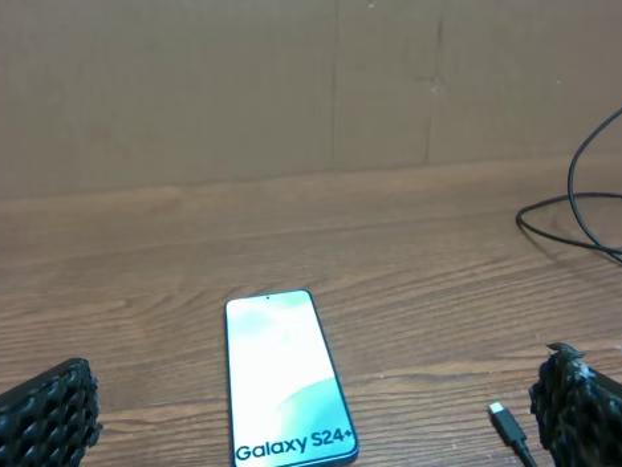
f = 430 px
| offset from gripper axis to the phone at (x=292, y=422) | left: 6 millimeters, down: 160 millimeters |
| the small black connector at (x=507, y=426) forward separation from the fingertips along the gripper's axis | 119 millimeters |
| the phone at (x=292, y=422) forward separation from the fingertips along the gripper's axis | 122 millimeters |
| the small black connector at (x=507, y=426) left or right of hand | right |
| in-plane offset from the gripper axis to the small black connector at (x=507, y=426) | right: 131 millimeters, down: 161 millimeters |
